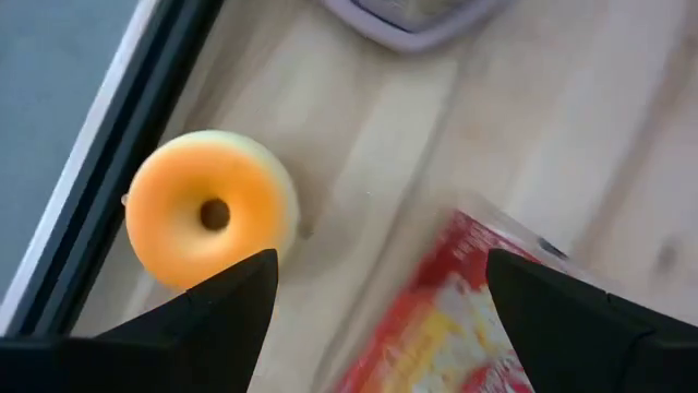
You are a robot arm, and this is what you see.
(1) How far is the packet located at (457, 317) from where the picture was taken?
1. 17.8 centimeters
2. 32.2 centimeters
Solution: 1. 17.8 centimeters
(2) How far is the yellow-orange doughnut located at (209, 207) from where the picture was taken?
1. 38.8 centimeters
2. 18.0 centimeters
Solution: 2. 18.0 centimeters
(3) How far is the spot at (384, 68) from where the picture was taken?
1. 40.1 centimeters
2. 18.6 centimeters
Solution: 2. 18.6 centimeters
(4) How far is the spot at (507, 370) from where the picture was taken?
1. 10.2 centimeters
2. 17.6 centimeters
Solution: 2. 17.6 centimeters
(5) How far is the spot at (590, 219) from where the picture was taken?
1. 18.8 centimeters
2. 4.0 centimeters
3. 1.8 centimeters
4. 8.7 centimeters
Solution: 1. 18.8 centimeters
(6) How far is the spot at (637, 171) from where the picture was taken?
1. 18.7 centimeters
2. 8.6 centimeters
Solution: 1. 18.7 centimeters
